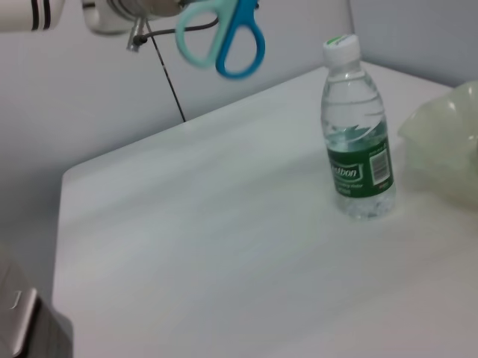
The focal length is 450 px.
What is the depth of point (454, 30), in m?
0.640
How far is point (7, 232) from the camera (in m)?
0.855
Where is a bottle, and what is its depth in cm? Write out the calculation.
Location: (354, 119)
Edges: (337, 37), (373, 217)
Span in pixels = √((373 - 337)² + (217 - 37)²) = 184 px
Physical span ≈ 18.1 cm
Distance = focal length · physical span / span in pixels = 450 · 18.1 / 184 = 44.3 cm
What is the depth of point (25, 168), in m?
0.815
